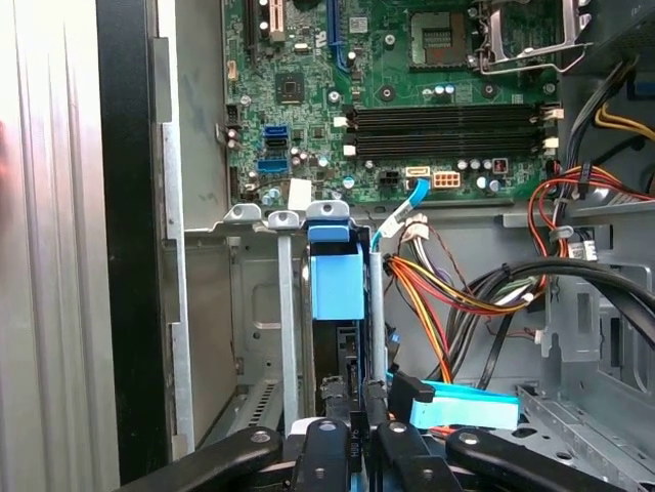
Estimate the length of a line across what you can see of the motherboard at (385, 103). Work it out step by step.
Actual size ≈ 23.7 cm
Endpoints: (227, 103), (557, 103)
Apparent size = 557 - 227 = 330 px
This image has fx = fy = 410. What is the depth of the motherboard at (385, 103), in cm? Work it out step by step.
Depth = focal length · actual size / apparent size = 410 · 23.7 / 330 = 29.4 cm
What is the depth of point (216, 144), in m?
0.28
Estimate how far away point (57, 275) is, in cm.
32.7
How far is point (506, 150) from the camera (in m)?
0.29
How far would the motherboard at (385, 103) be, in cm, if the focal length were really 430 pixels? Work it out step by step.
Depth = focal length · actual size / apparent size = 430 · 23.7 / 330 = 30.9 cm
